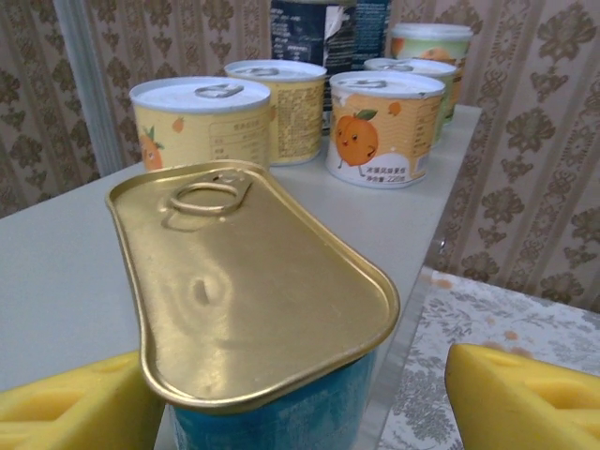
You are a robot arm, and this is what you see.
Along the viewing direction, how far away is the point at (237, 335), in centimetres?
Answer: Somewhere near 7.4 cm.
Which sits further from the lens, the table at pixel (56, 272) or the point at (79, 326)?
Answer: The table at pixel (56, 272), I'd say.
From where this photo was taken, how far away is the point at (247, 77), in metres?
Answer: Estimated at 0.245 m.
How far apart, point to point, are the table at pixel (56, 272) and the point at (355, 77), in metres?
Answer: approx 0.218 m
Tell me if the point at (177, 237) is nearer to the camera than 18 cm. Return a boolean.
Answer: true
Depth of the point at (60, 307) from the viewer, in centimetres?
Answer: Close to 14.1 cm.
